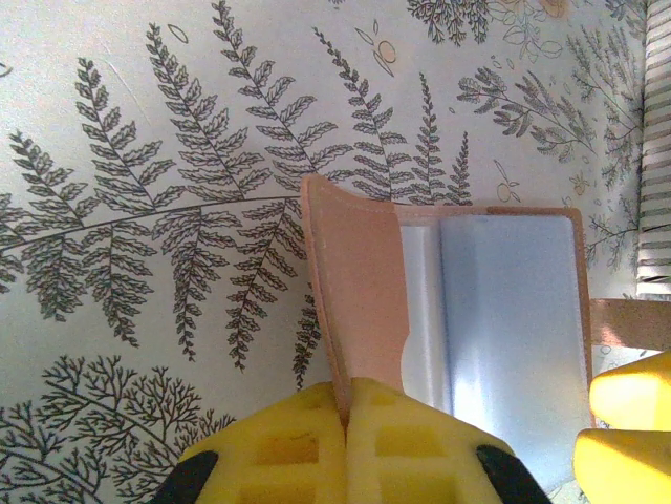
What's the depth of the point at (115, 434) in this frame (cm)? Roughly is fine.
The depth is 9 centimeters.
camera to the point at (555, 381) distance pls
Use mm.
149 millimeters from the camera.
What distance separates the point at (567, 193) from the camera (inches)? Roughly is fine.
I'd say 8 inches.
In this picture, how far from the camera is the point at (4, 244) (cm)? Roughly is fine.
Looks like 8 centimeters.
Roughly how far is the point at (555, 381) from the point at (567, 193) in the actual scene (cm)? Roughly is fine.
Best guess: 9 centimeters.
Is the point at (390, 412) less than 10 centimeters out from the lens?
Yep
